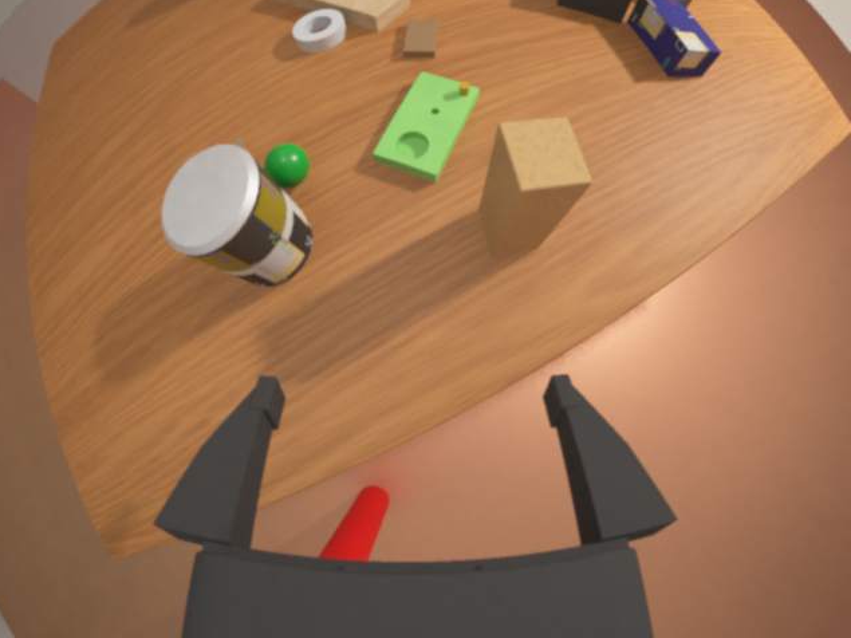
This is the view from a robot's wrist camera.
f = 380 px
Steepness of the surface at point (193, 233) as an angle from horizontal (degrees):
0 degrees
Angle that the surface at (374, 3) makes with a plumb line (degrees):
90 degrees
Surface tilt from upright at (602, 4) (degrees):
0 degrees
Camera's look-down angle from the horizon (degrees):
83 degrees
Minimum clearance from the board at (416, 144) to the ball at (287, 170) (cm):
5.4 cm
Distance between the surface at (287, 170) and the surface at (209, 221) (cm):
10.5 cm
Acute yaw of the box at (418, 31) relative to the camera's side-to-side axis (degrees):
85 degrees
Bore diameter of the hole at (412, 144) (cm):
2.8 cm
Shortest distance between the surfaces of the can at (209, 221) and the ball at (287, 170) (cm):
0.9 cm
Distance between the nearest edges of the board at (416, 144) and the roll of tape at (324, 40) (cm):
11.3 cm
